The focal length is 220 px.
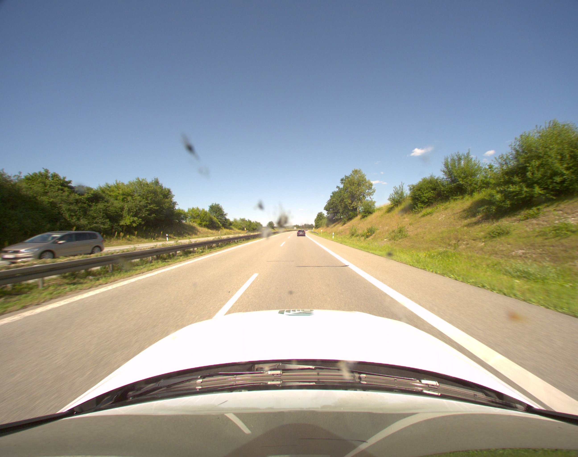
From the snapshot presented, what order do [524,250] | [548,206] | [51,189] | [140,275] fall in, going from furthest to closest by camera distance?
1. [51,189]
2. [548,206]
3. [524,250]
4. [140,275]

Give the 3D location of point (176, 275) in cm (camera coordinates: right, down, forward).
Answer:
(-383, 156, 714)

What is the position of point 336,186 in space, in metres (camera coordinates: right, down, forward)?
(12.22, -11.29, 60.61)

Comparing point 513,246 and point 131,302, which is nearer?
point 131,302

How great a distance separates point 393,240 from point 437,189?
7.74 m

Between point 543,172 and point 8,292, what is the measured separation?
1944cm

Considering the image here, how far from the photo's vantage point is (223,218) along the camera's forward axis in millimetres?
75992

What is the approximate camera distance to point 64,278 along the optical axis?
6.49 meters

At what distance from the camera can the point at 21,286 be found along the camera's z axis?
525 cm

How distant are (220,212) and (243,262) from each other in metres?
68.4

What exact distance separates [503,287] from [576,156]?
1016cm

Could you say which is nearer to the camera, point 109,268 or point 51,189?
point 109,268

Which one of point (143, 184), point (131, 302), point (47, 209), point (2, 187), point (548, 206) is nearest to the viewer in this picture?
point (131, 302)

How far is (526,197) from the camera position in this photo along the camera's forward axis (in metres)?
12.4

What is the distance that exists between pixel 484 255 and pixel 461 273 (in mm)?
5105

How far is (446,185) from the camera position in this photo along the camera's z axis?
2067 centimetres

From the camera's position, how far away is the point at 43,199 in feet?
70.2

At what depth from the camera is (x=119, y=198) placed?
31122 mm

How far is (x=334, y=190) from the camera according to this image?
3053 inches

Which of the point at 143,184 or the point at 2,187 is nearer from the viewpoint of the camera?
the point at 2,187

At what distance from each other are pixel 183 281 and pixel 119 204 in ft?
104

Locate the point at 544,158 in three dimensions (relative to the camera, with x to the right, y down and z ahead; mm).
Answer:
(12168, -3281, 10458)

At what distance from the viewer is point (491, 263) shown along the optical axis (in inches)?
355
